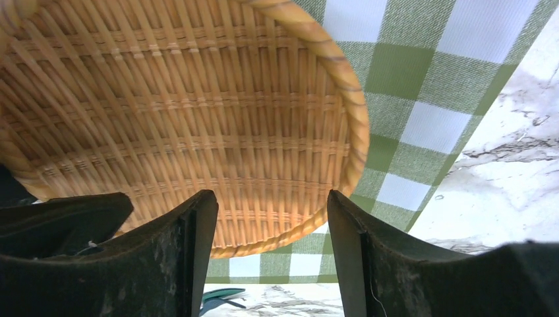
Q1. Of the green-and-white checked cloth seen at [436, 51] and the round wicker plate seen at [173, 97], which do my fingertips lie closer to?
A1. round wicker plate

